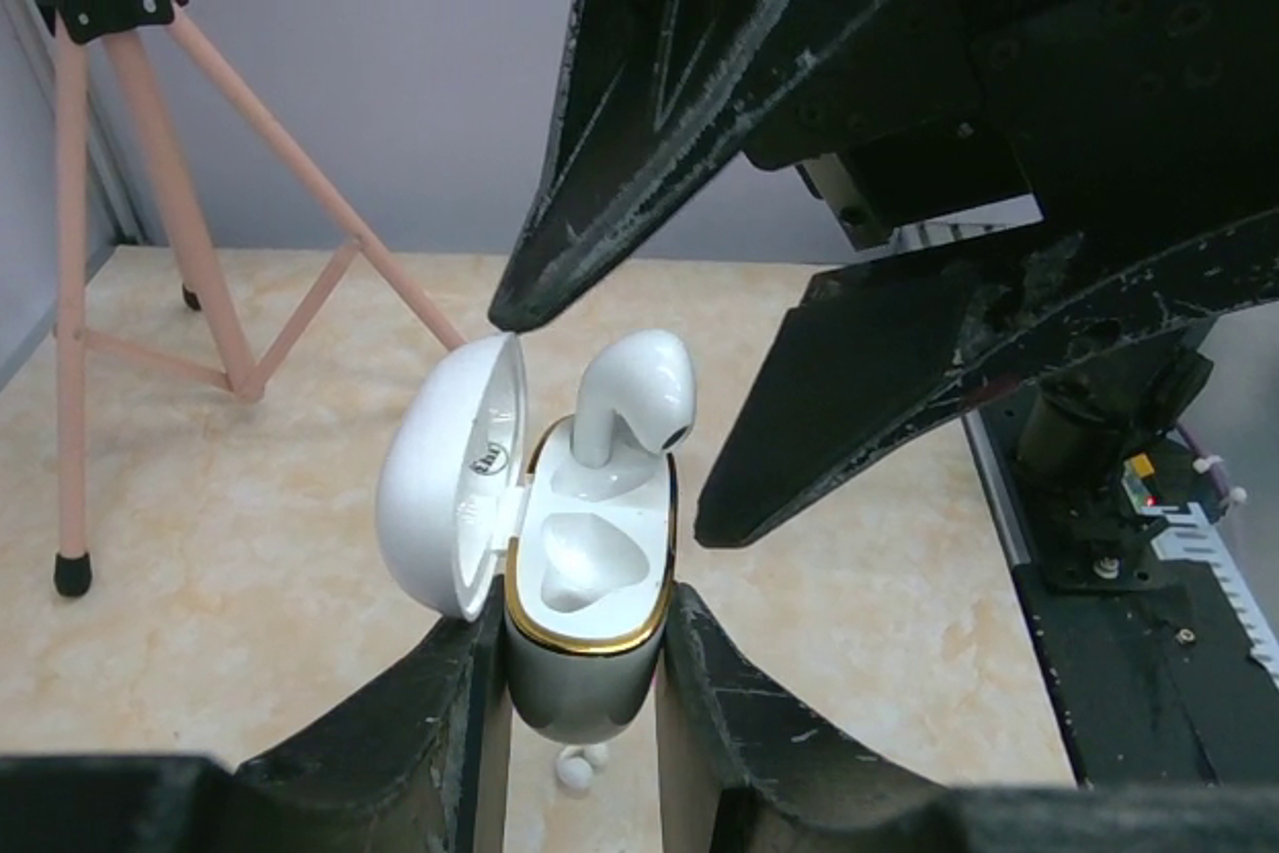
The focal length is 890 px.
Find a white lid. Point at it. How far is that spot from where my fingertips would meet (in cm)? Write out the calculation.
Where the fingertips would meet: at (580, 607), depth: about 14.9 cm
White lid: at (454, 462), depth: about 11.1 cm
Forward = object depth - fingertip depth = 11.1 - 14.9 = -3.8 cm
Right of the fingertips: about -1.6 cm
Down from the fingertips: about -2.3 cm
Distance = sqrt(forward^2 + right^2 + down^2) = sqrt((-3.8)^2 + (-1.6)^2 + (-2.3)^2) = 4.7 cm
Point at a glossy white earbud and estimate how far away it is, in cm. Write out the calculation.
Location: (640, 388)
Edges: (579, 398), (693, 398)
Span in the image = 693 - 579 = 114 px
Physical span: about 1.7 cm
Distance from the camera = focal length * physical span / span in the image = 890 * 1.7 / 114 = 13.3 cm
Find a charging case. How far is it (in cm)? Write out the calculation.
Location: (556, 523)
Edges: (398, 435), (659, 637)
Span in the image = sqrt((659 - 398)^2 + (637 - 435)^2) = 330 px
Physical span: about 4.3 cm
Distance from the camera = focal length * physical span / span in the image = 890 * 4.3 / 330 = 11.6 cm
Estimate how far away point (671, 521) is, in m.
0.13
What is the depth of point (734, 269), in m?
0.75
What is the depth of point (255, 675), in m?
0.49
